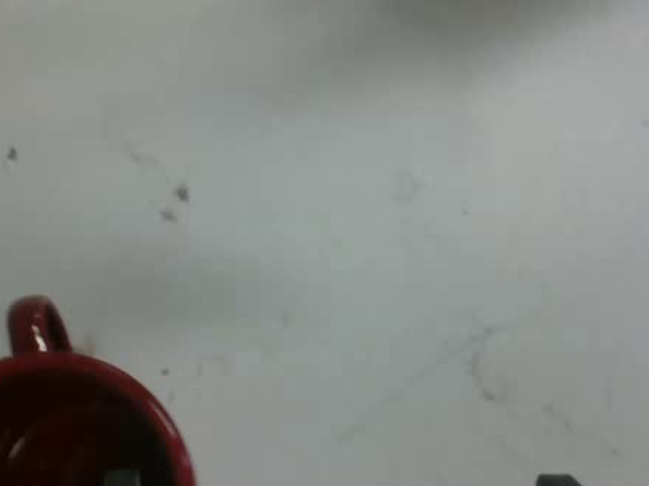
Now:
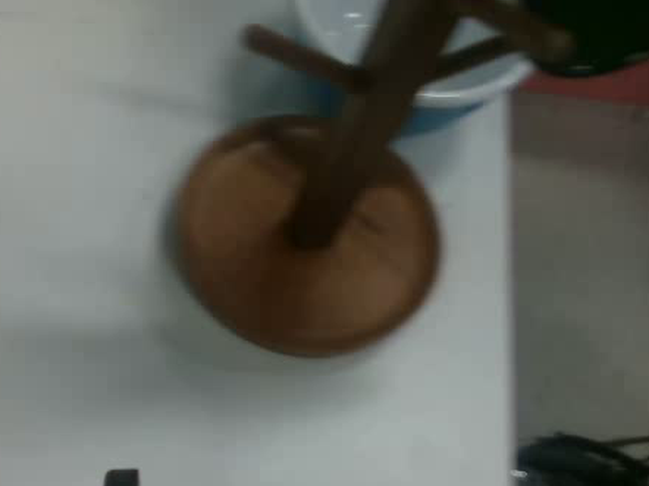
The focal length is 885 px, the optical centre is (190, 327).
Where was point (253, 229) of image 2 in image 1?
out of view
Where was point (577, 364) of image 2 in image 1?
out of view
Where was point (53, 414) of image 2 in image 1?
[256, 98]
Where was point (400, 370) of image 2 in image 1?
out of view
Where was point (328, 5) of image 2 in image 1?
out of view
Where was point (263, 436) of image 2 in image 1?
[499, 69]
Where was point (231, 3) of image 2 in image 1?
out of view
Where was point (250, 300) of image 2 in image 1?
out of view
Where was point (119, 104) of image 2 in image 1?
out of view
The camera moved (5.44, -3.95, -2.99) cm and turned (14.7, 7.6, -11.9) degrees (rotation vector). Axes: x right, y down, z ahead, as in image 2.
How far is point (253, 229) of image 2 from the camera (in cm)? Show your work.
In image 1: out of view, so can't triangulate
Depth ≈ 49.0 cm
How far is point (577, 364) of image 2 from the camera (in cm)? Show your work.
In image 1: out of view, so can't triangulate
Depth ≈ 115.3 cm
